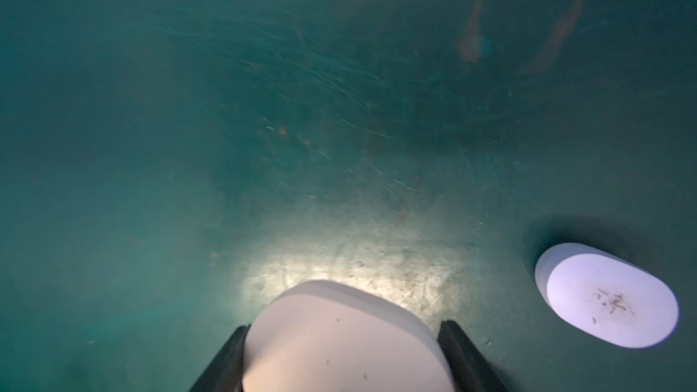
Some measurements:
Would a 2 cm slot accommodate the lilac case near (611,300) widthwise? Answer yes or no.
No
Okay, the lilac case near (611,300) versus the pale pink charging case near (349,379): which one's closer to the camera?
The pale pink charging case
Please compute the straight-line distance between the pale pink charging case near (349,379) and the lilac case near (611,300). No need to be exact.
About 16 cm
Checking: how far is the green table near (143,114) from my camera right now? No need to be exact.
About 25 cm
